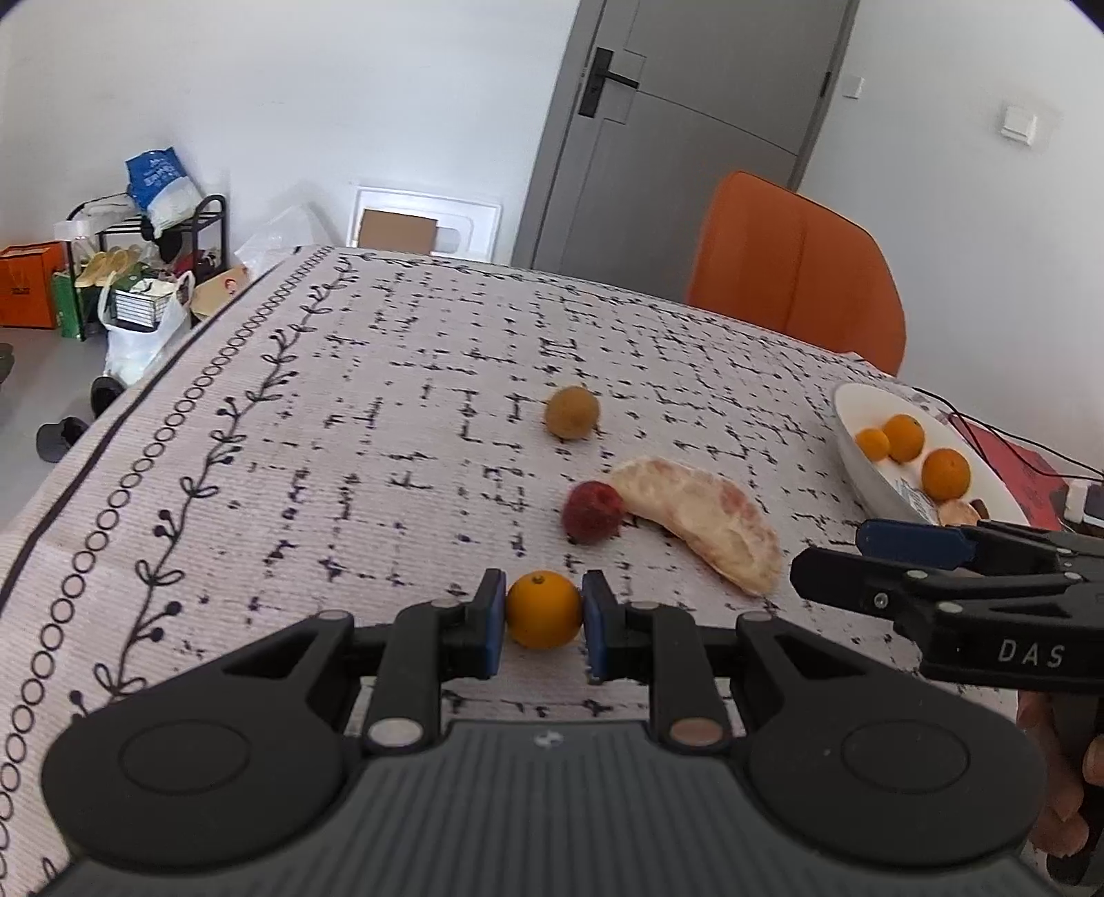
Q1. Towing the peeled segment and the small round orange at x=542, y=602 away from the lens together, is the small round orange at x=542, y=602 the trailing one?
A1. yes

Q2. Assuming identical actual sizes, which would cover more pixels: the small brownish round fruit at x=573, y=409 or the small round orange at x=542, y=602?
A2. the small round orange

